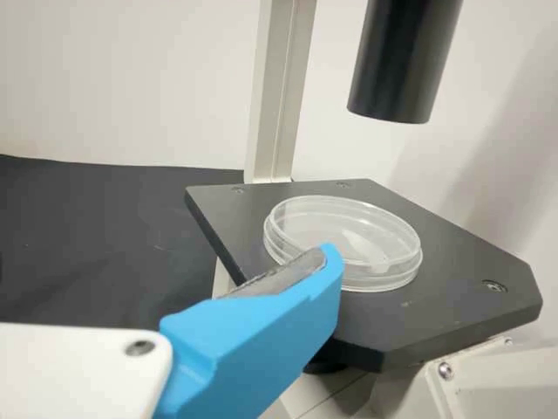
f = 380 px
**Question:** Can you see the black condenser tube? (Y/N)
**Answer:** Y.

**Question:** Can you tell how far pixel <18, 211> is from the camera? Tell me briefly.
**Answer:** The camera is separated from pixel <18, 211> by 63.5 centimeters.

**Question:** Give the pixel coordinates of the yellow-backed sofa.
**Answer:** I can't see the yellow-backed sofa here.

